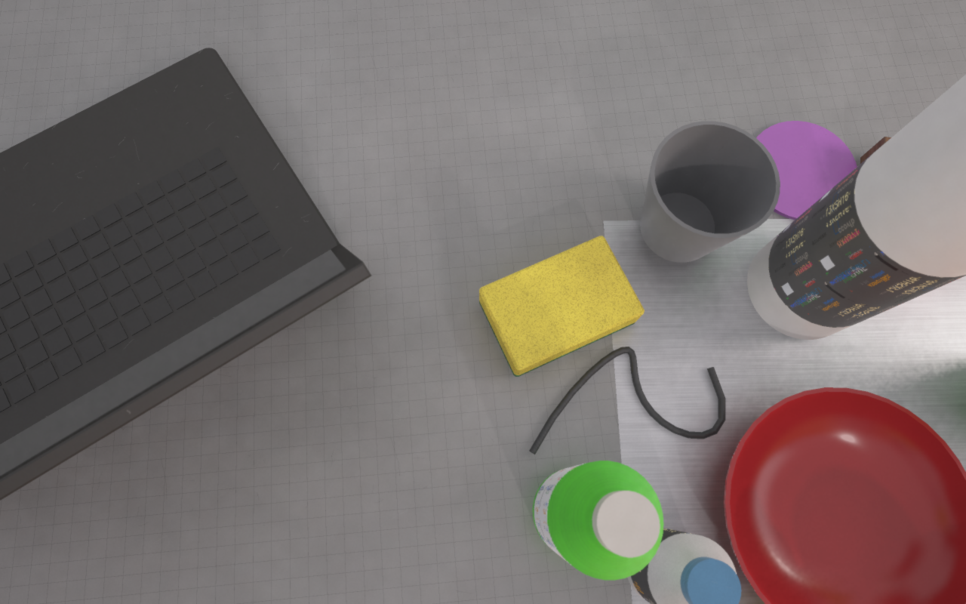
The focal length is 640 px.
Operator: Judging by depth only, is the bowl @ (847, 503) nearer to the viewer than the bottle @ (600, 517)?
Options: Yes | No
Robot: No
Operator: Judging by depth only, is the spot at pixel (733, 588) nearer to the viewer than the spot at pixel (780, 419)?
Options: Yes | No
Robot: Yes
Operator: Judging by depth only, is the spot at pixel (135, 281) nearer to the viewer than the spot at pixel (62, 38)?
Options: Yes | No
Robot: Yes
Operator: Judging by depth only, is the spot at pixel (300, 212) nearer to the viewer than the spot at pixel (748, 594)?
Options: Yes | No
Robot: No
Operator: Has the sponge @ (559, 305) got more than 32 cm of space between it and the camera?
Options: Yes | No
Robot: Yes
Operator: How far does the camera sit from the spot at pixel (584, 266)?
Options: 48.9 cm | 17.2 cm | 29.0 cm | 10.2 cm
Robot: 48.9 cm
Operator: Checking: how far is the spot at pixel (733, 588) from the bowl @ (847, 503)?
Options: 10.1 cm | 17.1 cm
Robot: 17.1 cm
